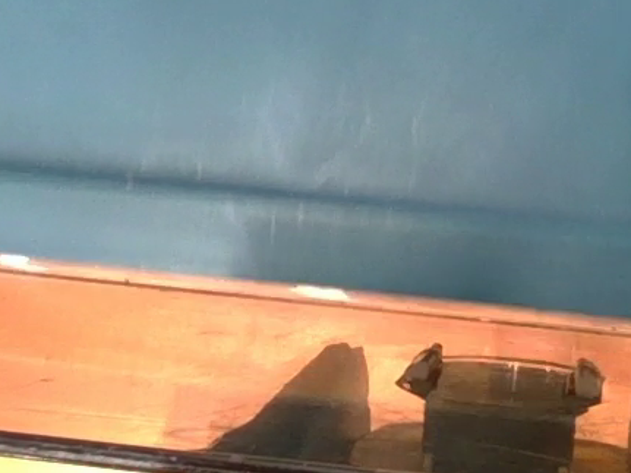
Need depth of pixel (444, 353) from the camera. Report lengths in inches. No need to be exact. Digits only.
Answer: 3
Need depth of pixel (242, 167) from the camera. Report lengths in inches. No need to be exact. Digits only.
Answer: 4
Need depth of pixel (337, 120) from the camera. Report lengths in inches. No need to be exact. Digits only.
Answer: 3
